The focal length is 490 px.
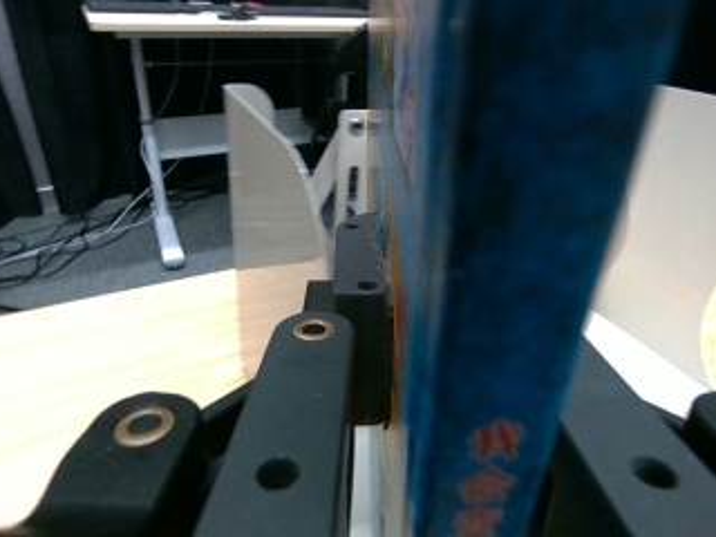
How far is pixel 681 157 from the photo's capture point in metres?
0.30

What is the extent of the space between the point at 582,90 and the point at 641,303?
14.05 inches

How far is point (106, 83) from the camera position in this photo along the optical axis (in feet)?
5.95

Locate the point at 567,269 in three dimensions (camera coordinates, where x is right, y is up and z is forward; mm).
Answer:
(20, 0, 45)

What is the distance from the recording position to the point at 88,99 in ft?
5.81

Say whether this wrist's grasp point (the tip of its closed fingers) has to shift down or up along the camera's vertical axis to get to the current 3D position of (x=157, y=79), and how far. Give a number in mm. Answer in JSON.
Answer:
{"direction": "up", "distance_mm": 683}

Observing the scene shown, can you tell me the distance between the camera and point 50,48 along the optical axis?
1.67 meters

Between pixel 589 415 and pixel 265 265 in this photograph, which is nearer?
pixel 589 415

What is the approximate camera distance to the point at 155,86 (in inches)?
69.89

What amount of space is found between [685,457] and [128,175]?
2.22m

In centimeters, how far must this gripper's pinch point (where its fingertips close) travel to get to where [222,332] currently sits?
25.8

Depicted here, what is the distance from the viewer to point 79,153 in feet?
6.11

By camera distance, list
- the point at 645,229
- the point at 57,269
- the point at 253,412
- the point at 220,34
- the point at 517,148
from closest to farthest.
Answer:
the point at 517,148 < the point at 253,412 < the point at 645,229 < the point at 220,34 < the point at 57,269

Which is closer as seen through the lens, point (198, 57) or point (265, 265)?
point (265, 265)

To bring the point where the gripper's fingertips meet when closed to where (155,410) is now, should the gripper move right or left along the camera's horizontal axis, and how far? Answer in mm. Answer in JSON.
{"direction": "left", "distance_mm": 33}

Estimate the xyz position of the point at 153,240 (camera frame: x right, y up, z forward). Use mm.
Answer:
(-781, 106, 1865)

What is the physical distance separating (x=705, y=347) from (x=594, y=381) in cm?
36.1

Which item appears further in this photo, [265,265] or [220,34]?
[220,34]

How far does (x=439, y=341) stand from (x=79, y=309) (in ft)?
1.22

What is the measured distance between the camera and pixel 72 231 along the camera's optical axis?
6.151 feet

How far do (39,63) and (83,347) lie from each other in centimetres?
178.6

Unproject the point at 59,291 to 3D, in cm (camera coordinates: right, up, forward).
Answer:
(-95.1, -7.5, 155.5)

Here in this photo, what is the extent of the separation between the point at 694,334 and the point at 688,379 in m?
0.03

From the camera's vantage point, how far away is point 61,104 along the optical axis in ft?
5.80

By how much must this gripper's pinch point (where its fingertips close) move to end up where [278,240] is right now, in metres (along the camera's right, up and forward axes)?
(-0.042, 0.008, 0.109)

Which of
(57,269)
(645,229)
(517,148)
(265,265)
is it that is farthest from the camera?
(57,269)

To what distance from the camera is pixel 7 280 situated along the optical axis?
5.209 ft
